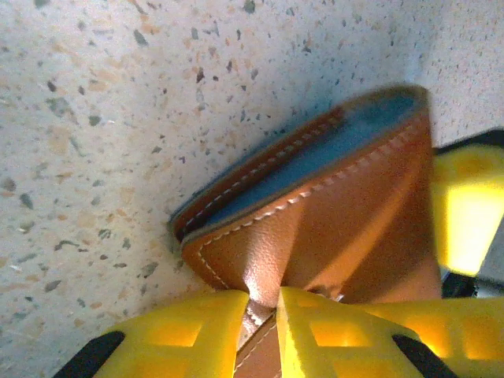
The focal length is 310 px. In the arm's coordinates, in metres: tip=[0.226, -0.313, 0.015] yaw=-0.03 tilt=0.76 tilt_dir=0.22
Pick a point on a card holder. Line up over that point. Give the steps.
Card holder: at (339, 213)
Going straight down, the gripper lands at: (256, 301)
Gap right in the picture ≈ 0.014 m
Gap up in the picture ≈ 0.029 m
Picture right, in the arm's axes = (cos(yaw), sin(yaw)) = (cos(-0.03), sin(-0.03)) = (1.000, -0.030)
Picture up, in the arm's axes = (-sin(yaw), cos(yaw)) = (0.030, 1.000)
Move = gap right * picture right + gap up * picture up = 0.014 * (1.000, -0.030) + 0.029 * (0.030, 1.000) = (0.015, 0.029) m
New position = tip + move = (0.226, -0.313) + (0.015, 0.029) = (0.241, -0.284) m
Distance to move = sqrt(0.015^2 + 0.029^2) = 0.033 m
Lined up before moving (within 0.02 m)? 0.033 >= 0.02, so no
